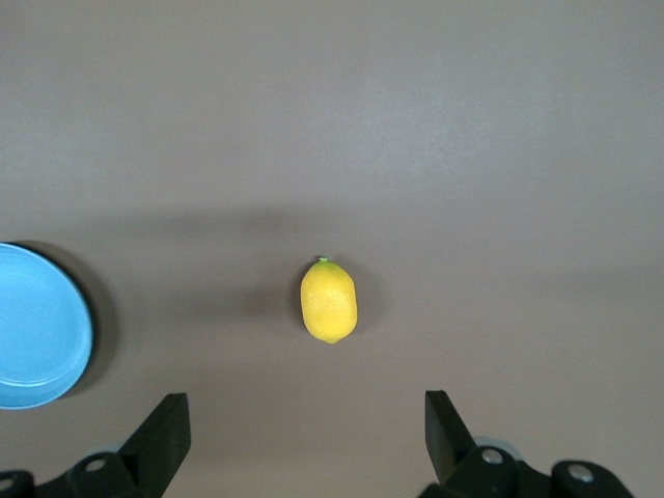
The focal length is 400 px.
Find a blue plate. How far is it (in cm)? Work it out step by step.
Position in the image: (45, 313)
Edges: (46, 259), (46, 403)
Size in pixels = 403 − 259 = 144 px
True size ≈ 17.3 cm
Distance = focal length × true size ÷ size in pixels = 400 × 17.3 ÷ 144 = 48.1 cm
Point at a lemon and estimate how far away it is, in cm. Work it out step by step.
Position in the image: (328, 300)
Edges: (328, 260), (328, 341)
Size in pixels = 341 − 260 = 81 px
True size ≈ 8.6 cm
Distance = focal length × true size ÷ size in pixels = 400 × 8.6 ÷ 81 = 42.5 cm
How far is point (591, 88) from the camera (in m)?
0.419
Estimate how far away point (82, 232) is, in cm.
45.4
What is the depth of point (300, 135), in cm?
43.1
